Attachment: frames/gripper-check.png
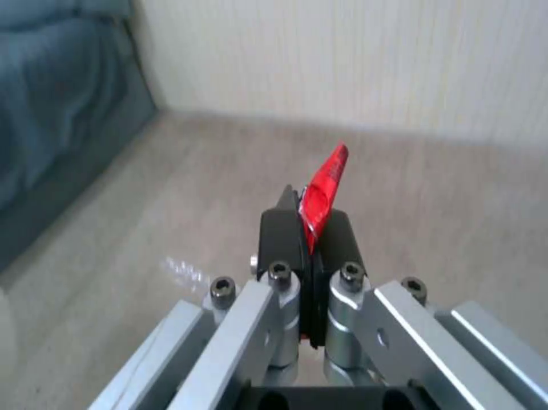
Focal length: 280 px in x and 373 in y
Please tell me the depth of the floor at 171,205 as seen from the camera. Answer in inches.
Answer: Close to 27.9 inches.
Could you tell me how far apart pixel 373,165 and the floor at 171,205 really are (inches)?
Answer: My estimate is 19.6 inches.
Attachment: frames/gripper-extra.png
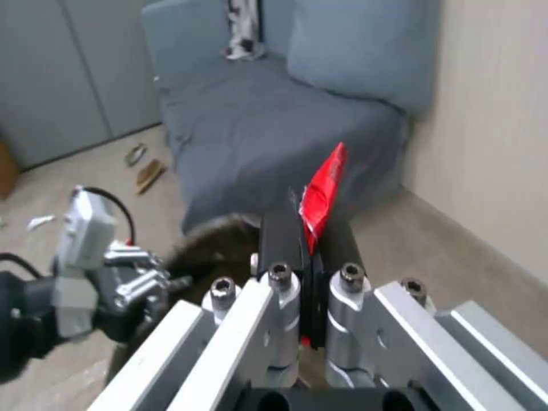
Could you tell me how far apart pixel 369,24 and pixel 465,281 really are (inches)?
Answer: Around 24.5 inches.
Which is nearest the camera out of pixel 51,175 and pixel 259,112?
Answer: Pixel 259,112 is in front.
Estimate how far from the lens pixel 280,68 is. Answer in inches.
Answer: 54.1 inches.
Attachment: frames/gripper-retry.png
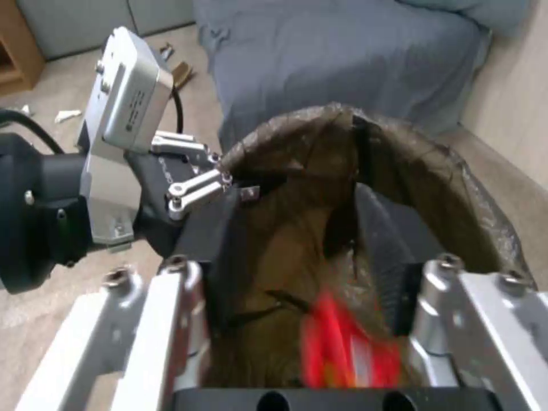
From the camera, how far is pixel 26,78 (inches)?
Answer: Looks like 59.3 inches.
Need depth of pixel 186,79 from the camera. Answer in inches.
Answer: Close to 55.5 inches.
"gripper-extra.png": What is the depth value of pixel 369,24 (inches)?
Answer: About 33.0 inches.
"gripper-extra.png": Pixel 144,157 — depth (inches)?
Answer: Estimated at 67.1 inches.
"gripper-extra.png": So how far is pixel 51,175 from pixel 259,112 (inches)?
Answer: It's about 58.8 inches.
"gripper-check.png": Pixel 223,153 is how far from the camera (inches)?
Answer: Somewhere near 31.2 inches.
